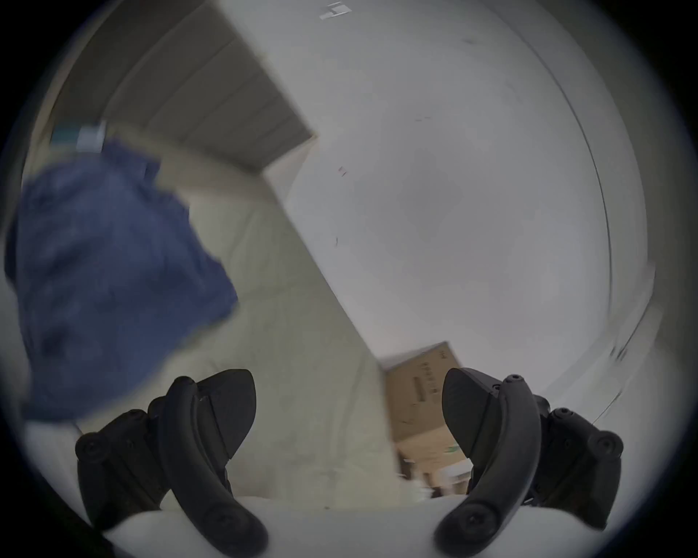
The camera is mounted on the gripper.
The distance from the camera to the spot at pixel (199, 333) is 0.322 meters.
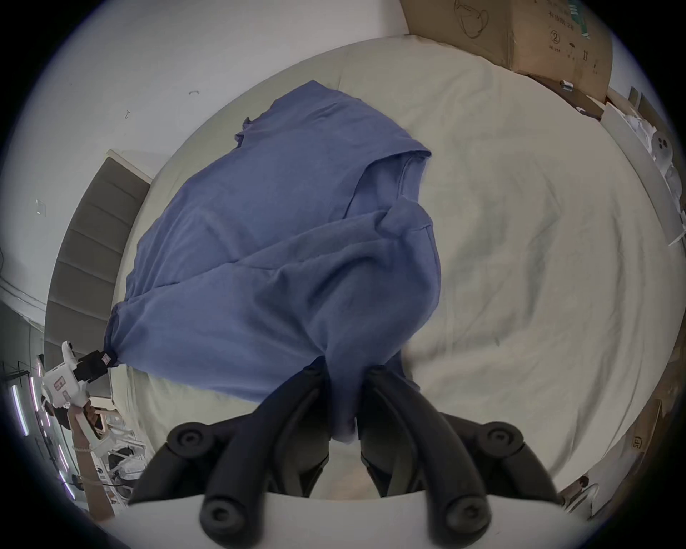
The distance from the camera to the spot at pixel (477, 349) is 0.103 meters.
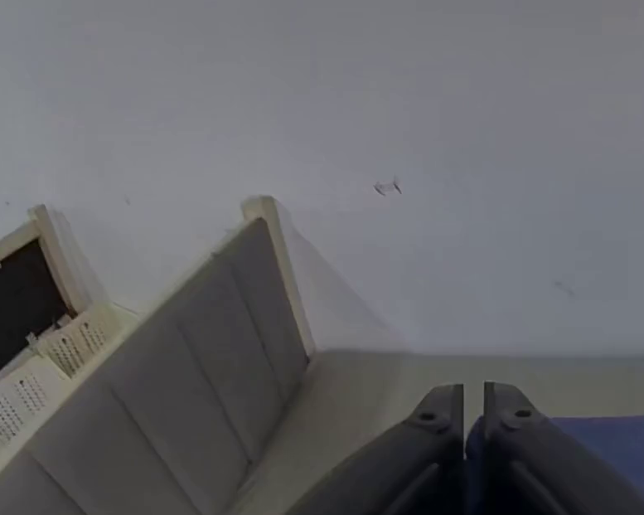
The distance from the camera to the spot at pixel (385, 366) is 1.031 meters.
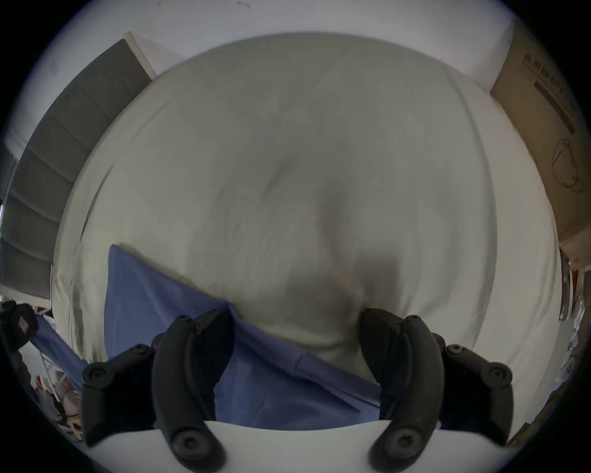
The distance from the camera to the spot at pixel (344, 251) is 0.095 meters.
